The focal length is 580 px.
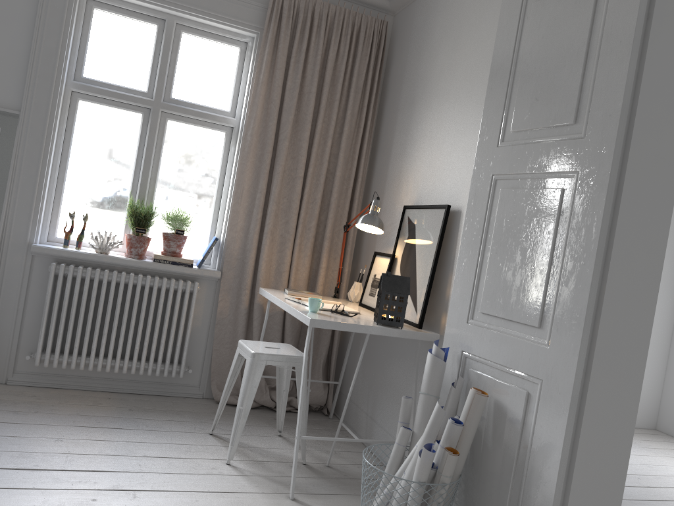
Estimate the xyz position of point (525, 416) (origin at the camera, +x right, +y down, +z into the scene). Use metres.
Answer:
(0.66, 0.58, 2.03)

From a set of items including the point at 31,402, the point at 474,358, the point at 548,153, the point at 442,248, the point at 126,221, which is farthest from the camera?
the point at 126,221

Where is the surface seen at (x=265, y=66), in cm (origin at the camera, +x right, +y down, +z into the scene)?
(-44, -115, 364)

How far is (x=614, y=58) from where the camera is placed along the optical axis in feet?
6.29

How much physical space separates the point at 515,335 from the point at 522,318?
68mm

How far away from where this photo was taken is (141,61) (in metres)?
3.63

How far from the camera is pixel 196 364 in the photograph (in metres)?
3.74

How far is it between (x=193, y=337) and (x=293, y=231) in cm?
93

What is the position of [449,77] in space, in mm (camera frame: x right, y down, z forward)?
(603, -926, 3117)

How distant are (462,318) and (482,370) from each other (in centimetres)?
23

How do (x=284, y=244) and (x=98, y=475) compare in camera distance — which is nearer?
(x=98, y=475)

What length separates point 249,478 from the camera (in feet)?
8.66

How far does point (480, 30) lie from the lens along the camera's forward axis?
9.48 ft

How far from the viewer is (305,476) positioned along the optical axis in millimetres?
2781

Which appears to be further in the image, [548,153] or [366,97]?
[366,97]

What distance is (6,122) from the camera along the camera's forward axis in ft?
10.8

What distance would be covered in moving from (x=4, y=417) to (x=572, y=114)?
114 inches

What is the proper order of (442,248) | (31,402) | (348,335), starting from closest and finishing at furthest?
(442,248) → (31,402) → (348,335)

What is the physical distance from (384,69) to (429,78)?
75 cm

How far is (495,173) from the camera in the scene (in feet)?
7.65

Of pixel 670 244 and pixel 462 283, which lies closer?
pixel 462 283

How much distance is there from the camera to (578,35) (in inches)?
81.1

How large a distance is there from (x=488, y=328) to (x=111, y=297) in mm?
2235
